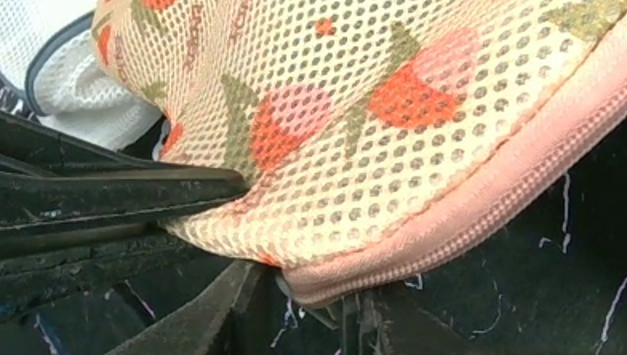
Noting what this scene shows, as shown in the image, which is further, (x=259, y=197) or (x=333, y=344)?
(x=333, y=344)

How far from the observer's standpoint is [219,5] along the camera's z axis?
0.194m

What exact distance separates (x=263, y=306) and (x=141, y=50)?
13.3cm

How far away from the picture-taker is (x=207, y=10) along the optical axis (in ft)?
0.662

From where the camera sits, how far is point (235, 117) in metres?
0.169

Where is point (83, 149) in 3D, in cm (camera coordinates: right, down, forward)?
(-5.1, -0.6, 15.8)

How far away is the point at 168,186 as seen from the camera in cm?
13.9

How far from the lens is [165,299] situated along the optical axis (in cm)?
37.7

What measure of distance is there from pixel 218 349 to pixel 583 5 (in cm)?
7.4

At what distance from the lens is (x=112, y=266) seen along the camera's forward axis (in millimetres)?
137

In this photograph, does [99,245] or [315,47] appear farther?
[315,47]

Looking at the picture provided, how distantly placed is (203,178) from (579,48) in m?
0.077

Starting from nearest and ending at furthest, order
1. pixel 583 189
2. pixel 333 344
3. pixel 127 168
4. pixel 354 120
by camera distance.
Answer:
1. pixel 354 120
2. pixel 127 168
3. pixel 583 189
4. pixel 333 344

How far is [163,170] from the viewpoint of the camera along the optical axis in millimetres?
144

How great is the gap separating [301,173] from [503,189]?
39mm

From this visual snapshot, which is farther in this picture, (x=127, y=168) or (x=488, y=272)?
(x=488, y=272)

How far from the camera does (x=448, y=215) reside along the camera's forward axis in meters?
0.105

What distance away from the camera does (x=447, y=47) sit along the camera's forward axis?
12.0 centimetres

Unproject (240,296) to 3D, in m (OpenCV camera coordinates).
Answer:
(-0.012, 0.019, 0.113)

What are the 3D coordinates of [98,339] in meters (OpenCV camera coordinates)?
(-0.127, 0.096, 0.416)

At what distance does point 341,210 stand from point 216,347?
0.111 feet

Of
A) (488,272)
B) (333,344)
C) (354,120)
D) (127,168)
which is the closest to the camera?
(354,120)

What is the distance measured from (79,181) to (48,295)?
0.022 meters
